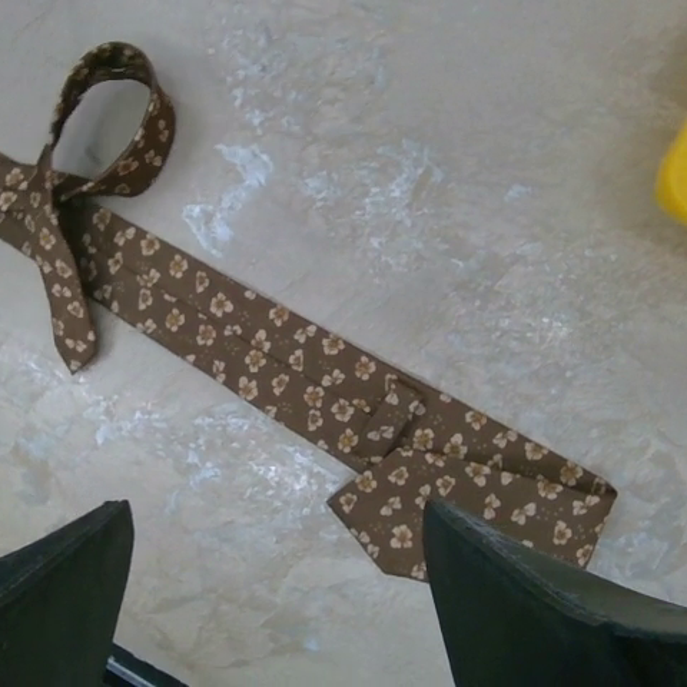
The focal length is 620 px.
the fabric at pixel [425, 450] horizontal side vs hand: right
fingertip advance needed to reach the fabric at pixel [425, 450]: 11.4 centimetres
